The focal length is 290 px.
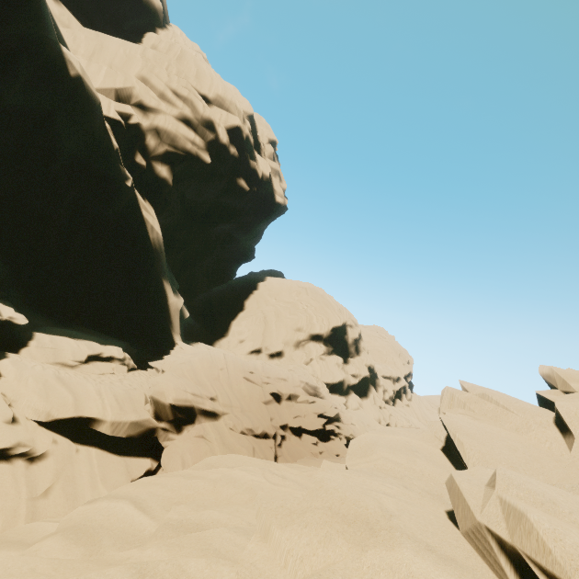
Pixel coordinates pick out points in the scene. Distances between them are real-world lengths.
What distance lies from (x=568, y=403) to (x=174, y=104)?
29.1m

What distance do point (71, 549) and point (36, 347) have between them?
11.4 metres

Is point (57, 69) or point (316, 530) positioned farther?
point (57, 69)

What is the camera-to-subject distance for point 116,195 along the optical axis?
1794cm

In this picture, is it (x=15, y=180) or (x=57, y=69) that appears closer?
(x=57, y=69)

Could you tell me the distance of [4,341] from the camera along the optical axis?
37.3ft

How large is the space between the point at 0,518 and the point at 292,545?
900cm

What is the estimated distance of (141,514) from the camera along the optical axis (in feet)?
13.5

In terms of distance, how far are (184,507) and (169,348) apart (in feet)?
55.5

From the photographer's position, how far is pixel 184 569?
2.42 meters

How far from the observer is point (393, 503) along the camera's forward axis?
97.7 inches

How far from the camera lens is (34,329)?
42.8ft

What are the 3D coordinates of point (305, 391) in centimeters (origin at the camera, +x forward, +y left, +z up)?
(2100, -114, -723)

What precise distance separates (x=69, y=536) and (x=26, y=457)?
21.0 feet

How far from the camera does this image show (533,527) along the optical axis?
160 cm

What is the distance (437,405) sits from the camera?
5731 centimetres

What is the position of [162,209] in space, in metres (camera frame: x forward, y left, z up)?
(22.57, 9.79, 6.19)

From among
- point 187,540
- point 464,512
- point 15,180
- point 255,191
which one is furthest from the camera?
point 255,191

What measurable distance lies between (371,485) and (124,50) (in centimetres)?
3422

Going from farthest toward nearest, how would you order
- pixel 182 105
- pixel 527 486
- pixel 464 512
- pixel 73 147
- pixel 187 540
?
pixel 182 105 > pixel 73 147 > pixel 187 540 > pixel 464 512 > pixel 527 486

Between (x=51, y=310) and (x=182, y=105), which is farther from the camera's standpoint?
(x=182, y=105)

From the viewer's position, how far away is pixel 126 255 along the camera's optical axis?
1883cm

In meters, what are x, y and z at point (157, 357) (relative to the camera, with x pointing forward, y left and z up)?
(18.32, 8.21, -4.20)
